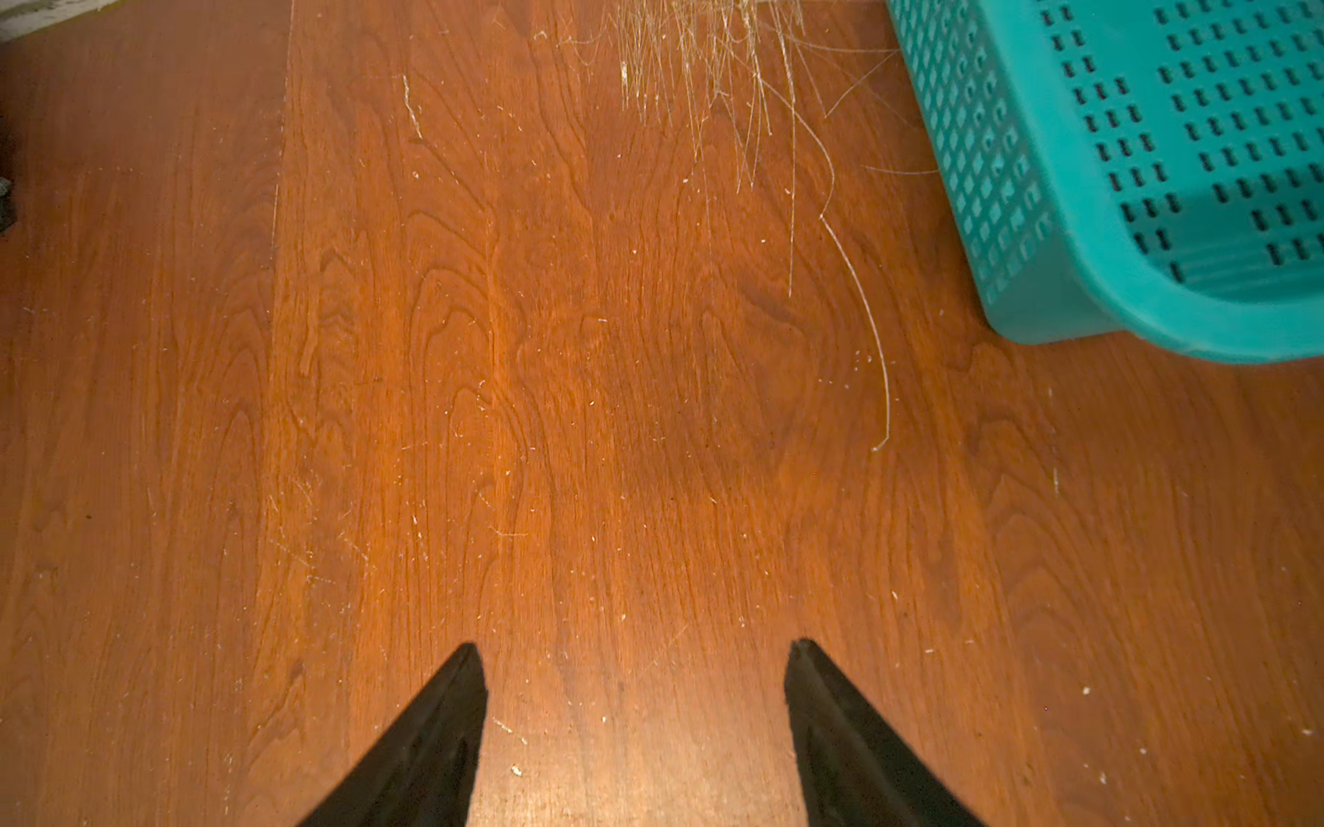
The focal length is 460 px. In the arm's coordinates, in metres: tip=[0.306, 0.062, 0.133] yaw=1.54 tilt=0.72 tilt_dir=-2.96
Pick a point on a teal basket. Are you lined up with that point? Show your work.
Teal basket: pixel (1124, 122)
Where the gripper would land if lowered straight down: (687, 589)
Gap right in the image ~ 0.207 m
Gap up in the image ~ 0.195 m
Image right, in the arm's axes = (cos(yaw), sin(yaw)) = (cos(1.54), sin(1.54)) = (0.031, 1.000)
Image up, in the arm's axes = (-sin(yaw), cos(yaw)) = (-1.000, 0.031)
Move = gap right * image right + gap up * image up = 0.207 * (0.031, 1.000) + 0.195 * (-1.000, 0.031) = (-0.189, 0.213) m
Target = tip + move = (0.306, 0.062) + (-0.189, 0.213) = (0.117, 0.275) m
Length of the move = sqrt((-0.189)**2 + 0.213**2) = 0.285 m
Lined up (within 0.02 m)? 0.285 >= 0.02, so no
